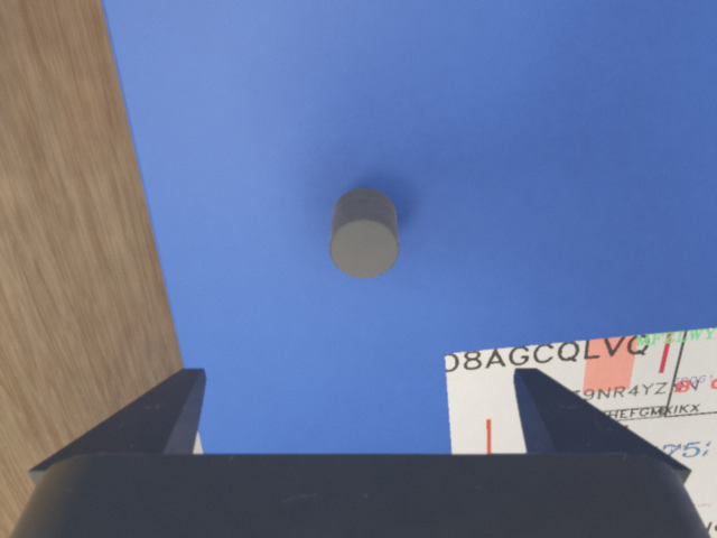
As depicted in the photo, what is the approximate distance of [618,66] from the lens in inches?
9.47

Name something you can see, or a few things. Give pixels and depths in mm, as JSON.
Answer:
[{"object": "cylinder", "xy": [364, 233], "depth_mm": 251}]

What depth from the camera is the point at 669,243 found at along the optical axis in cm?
29.0

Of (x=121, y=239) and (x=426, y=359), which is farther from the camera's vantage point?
(x=121, y=239)

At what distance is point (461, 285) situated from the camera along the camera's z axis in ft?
1.004

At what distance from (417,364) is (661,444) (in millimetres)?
181

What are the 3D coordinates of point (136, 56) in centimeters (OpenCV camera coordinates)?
(-9.4, -8.9, 24.0)

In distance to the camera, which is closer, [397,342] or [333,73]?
[333,73]

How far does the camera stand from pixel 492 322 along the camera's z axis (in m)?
0.320

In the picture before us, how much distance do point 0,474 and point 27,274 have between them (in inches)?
7.54

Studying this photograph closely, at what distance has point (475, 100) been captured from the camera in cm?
24.9

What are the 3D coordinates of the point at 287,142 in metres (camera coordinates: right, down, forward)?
(-0.033, -0.058, 0.261)

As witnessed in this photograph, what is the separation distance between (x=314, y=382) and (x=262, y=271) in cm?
8.6

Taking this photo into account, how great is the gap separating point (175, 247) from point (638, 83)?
0.230 m

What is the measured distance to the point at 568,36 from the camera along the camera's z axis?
0.767 feet

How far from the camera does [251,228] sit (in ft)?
0.940

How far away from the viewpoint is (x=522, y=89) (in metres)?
0.246
